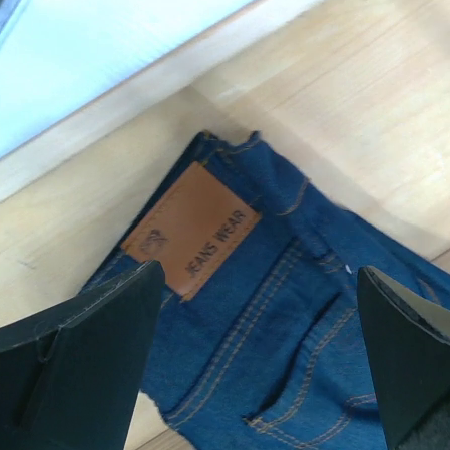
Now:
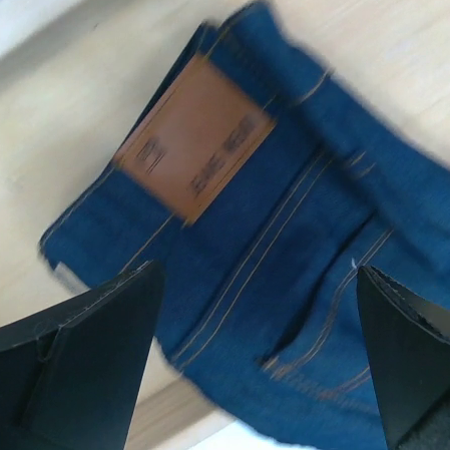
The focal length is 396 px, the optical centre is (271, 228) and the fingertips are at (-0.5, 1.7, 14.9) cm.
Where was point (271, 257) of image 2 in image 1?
[256, 328]
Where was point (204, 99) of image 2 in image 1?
[200, 198]
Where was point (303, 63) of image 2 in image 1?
[285, 174]
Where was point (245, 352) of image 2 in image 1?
[233, 412]
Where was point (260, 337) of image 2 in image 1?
[247, 399]
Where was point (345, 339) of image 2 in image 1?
[319, 399]
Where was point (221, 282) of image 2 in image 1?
[214, 352]
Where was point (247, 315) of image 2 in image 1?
[235, 380]
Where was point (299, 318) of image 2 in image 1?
[279, 381]
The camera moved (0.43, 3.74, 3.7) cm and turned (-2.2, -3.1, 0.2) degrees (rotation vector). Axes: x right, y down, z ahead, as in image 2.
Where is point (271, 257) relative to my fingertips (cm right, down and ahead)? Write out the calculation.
In image 1: (256, 328)
Lens distortion: small
With the camera's turn undone = (256, 328) rotated by (2.2, 3.1, -0.2) degrees = (278, 312)
Disparity in y = 312 − 257 = 55 px
Pixels from centre = 312 − 228 = 84 px
Depth = (focal length × move down − pixels from centre × move ahead) ÷ disparity = (396 × 3.74 − 84 × 3.7) ÷ 55 = (1481.04 − 310.8) ÷ 55 = 1170.24 ÷ 55 = 21.3 cm
Right of the camera = (x − centre x) × depth ÷ focal length = (271 − 271) × 21.3 ÷ 396 = 0.0 cm
Down from the camera = (y − centre y) × depth ÷ focal length = (257 − 228) × 21.3 ÷ 396 = 1.6 cm
From the fingertips = (right, down, depth) − fingertips = (0.0, 1.6, 21.3) − (-0.5, 1.7, 14.9) = (0.5, -0.1, 6.4) cm
Is that point where the fingertips would close? no
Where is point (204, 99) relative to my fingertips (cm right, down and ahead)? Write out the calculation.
In image 1: (200, 198)
Lens distortion: small
With the camera's turn undone = (200, 198) rotated by (2.2, 3.1, -0.2) degrees = (222, 183)
Disparity in y = 183 − 99 = 84 px
Pixels from centre = 183 − 228 = -45 px
Depth = (focal length × move down − pixels from centre × move ahead) ÷ disparity = (396 × 3.74 − (-45) × 3.7) ÷ 84 = (1481.04 − (-166.5)) ÷ 84 = 1647.54 ÷ 84 = 19.6 cm
Right of the camera = (x − centre x) × depth ÷ focal length = (204 − 271) × 19.6 ÷ 396 = -3.3 cm
Down from the camera = (y − centre y) × depth ÷ focal length = (99 − 228) × 19.6 ÷ 396 = -6.4 cm
From the fingertips = (right, down, depth) − fingertips = (-3.3, -6.4, 19.6) − (-0.5, 1.7, 14.9) = (-2.8, -8.1, 4.7) cm
Is that point where the fingertips would close? no
